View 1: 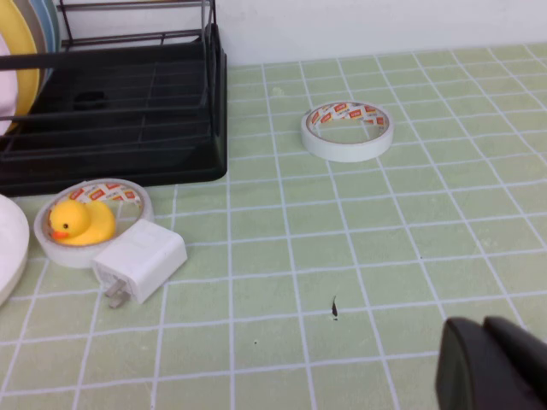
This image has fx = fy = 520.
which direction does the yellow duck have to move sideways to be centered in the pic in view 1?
right
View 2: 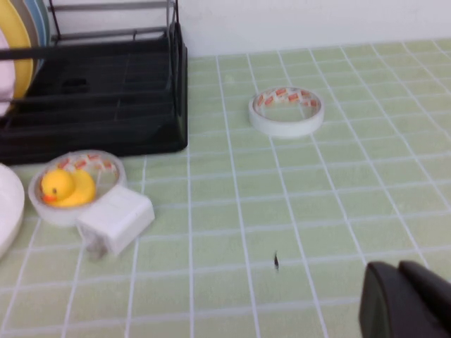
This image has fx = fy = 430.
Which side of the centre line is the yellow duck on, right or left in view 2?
left
